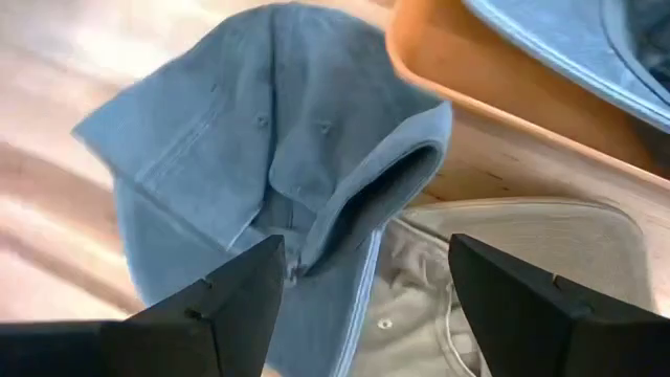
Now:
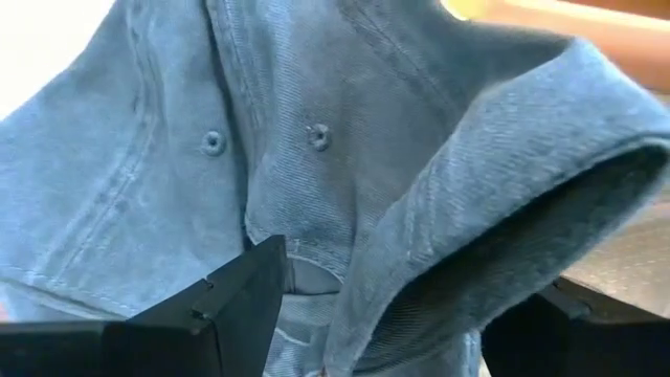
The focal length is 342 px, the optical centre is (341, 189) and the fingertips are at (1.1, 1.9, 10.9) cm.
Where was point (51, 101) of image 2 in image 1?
[166, 75]
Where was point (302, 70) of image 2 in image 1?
[322, 88]
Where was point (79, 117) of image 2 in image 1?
[179, 88]
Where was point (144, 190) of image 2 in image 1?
[209, 141]
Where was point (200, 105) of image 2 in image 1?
[258, 97]
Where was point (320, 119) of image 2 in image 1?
[327, 118]
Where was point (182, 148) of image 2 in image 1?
[241, 119]
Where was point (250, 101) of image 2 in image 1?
[288, 99]
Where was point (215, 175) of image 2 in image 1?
[257, 139]
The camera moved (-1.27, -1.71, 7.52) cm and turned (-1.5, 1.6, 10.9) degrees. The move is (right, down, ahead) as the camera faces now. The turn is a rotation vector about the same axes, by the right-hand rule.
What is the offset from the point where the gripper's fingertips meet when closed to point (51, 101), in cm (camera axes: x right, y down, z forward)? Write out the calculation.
Same point in image 1: (166, 75)
Lens distortion: small
Without the rotation = (166, 75) rotated by (1.5, -1.6, -10.9) degrees = (133, 100)
Disparity in x = 133 - 51 = 82 px
Pixels from centre = 133 - 341 = -208 px
Depth = (focal length * move right - pixels from centre * move ahead) / disparity = (342 * (-1.27) - (-208) * 7.52) / 82 = (-434.34 - (-1564.16)) / 82 = 1129.82 / 82 = 13.8 cm
Right of the camera ~ -11.9 cm
Down from the camera ~ -3.6 cm
From the fingertips = (right, down, depth) - fingertips = (-11.9, -3.6, 13.8) - (1.1, 1.9, 10.9) = (-13.0, -5.5, 2.9) cm
Is that point where the fingertips would close? no
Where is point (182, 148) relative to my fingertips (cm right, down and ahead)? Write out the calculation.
Same point in image 1: (241, 119)
Lens distortion: small
Without the rotation = (241, 119) rotated by (1.5, -1.6, -10.9) degrees = (218, 130)
Disparity in x = 218 - 182 = 36 px
Pixels from centre = 218 - 341 = -123 px
Depth = (focal length * move right - pixels from centre * move ahead) / disparity = (342 * (-1.27) - (-123) * 7.52) / 36 = (-434.34 - (-924.96)) / 36 = 490.62 / 36 = 13.6 cm
Right of the camera = (x - centre x) * depth / focal length = (182 - 341) * 13.6 / 342 = -6.3 cm
Down from the camera = (y - centre y) * depth / focal length = (148 - 189) * 13.6 / 342 = -1.6 cm
From the fingertips = (right, down, depth) - fingertips = (-6.3, -1.6, 13.6) - (1.1, 1.9, 10.9) = (-7.4, -3.5, 2.7) cm
Is that point where the fingertips would close? no
